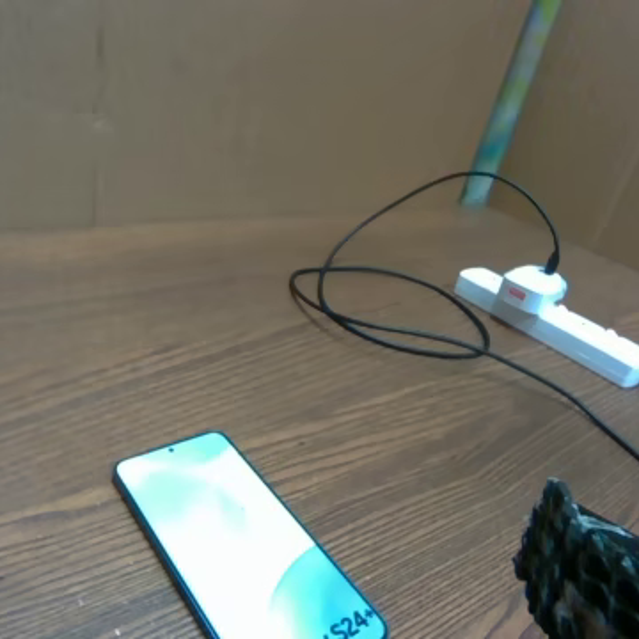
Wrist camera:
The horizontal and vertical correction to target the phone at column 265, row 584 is 0.1 centimeters to the right and 16.6 centimeters down.
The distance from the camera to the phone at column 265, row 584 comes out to 28.0 centimeters.
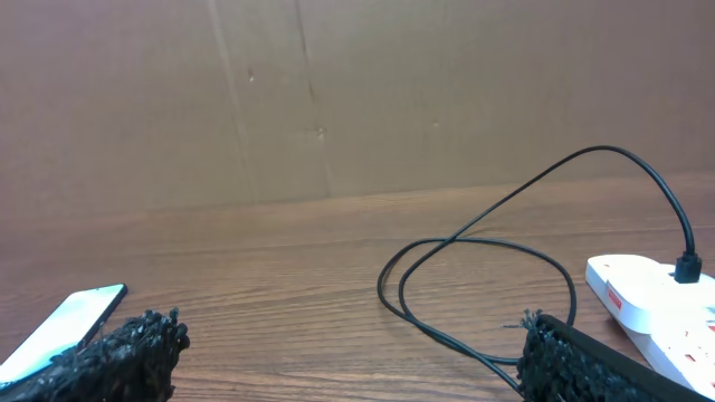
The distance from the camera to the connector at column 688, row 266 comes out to 26.1 centimeters.
